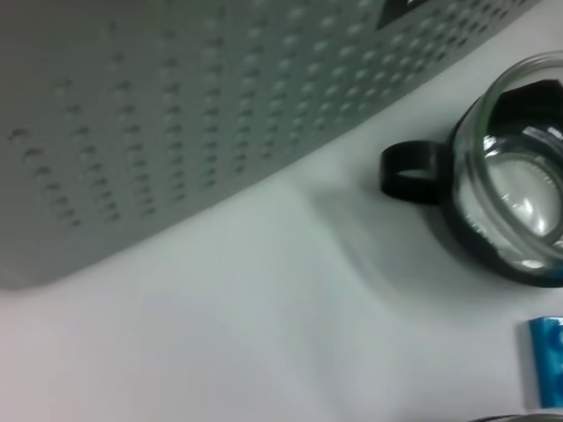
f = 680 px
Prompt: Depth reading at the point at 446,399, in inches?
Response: ~9.5 inches

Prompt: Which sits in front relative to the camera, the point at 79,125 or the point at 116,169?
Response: the point at 79,125

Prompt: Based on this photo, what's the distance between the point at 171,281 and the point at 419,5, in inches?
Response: ~4.9 inches

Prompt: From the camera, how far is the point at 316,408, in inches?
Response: ~9.2 inches

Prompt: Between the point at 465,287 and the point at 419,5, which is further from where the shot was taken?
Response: the point at 465,287

